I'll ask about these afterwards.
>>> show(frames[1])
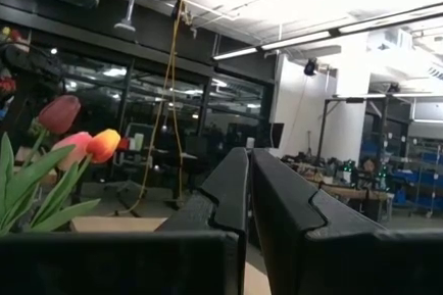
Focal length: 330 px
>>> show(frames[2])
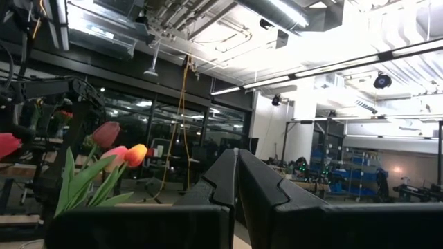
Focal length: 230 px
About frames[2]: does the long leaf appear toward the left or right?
Left.
